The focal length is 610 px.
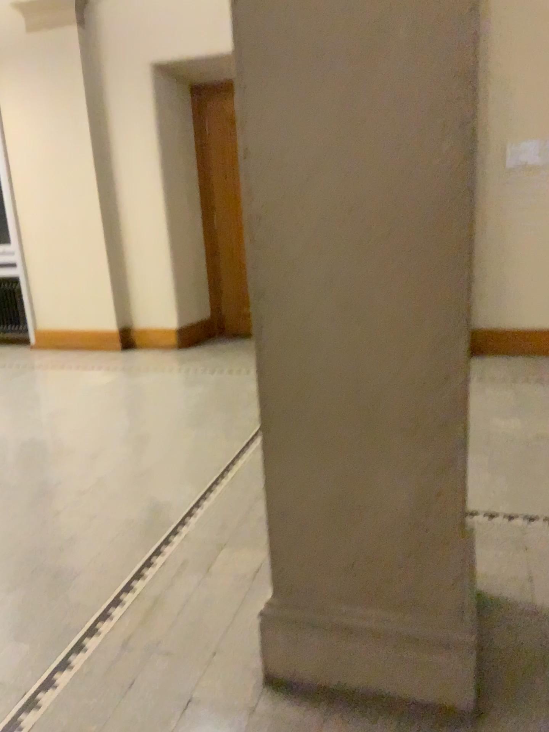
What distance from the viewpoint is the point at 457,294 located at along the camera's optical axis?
1.42 metres

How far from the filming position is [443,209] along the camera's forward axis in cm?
138

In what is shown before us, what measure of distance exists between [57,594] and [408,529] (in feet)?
4.87

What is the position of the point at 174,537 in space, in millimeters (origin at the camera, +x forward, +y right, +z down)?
(2709, -439, 798)

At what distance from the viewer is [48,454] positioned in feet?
12.3

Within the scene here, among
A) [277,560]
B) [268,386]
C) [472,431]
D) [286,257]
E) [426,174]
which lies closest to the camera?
[426,174]

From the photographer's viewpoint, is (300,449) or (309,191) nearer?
(309,191)

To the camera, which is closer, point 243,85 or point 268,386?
point 243,85

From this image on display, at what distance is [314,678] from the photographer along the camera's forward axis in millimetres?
1756

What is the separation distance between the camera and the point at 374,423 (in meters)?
1.55

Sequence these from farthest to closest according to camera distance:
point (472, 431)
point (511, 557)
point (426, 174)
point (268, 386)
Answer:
point (472, 431)
point (511, 557)
point (268, 386)
point (426, 174)

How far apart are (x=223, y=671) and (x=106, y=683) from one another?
36 cm

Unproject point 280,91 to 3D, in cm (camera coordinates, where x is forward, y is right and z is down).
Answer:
(141, 2, -62)

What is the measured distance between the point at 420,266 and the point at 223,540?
5.59 feet

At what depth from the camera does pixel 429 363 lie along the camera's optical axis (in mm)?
1469

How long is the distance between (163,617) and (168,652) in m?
0.19

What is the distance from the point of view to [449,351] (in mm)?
1442

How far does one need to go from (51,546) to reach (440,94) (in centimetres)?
238

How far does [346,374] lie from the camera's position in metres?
1.54

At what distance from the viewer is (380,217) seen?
142 cm

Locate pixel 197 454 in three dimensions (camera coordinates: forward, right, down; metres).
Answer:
(3.62, -0.45, 0.58)

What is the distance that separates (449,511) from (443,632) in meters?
0.35
